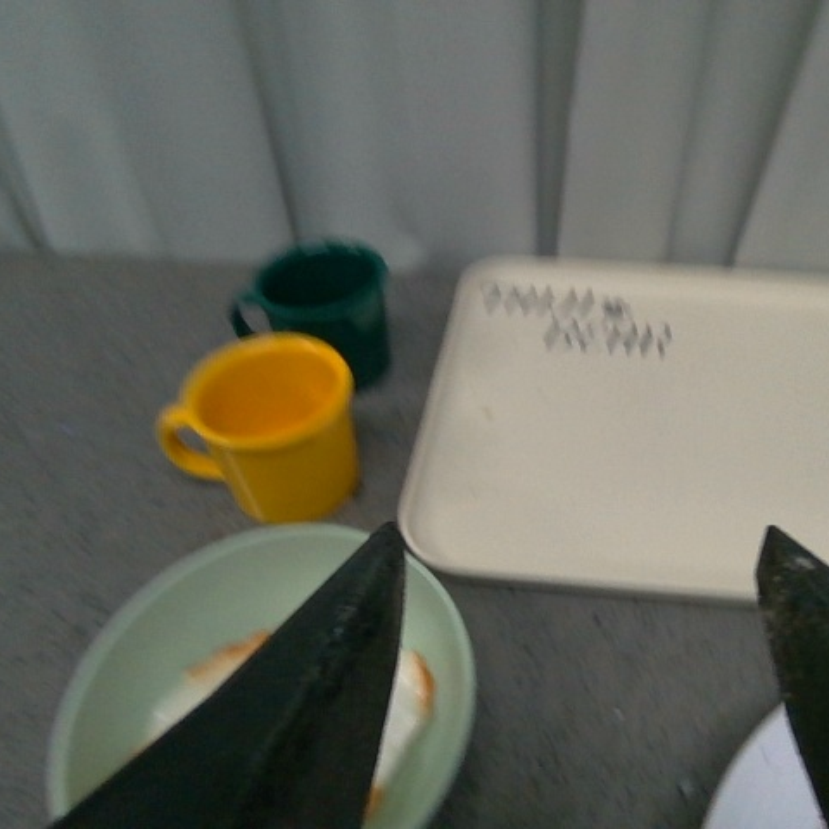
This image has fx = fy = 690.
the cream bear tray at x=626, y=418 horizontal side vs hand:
right
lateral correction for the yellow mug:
left
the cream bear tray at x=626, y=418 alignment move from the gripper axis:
right by 2 in, down by 5 in
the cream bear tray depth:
16 in
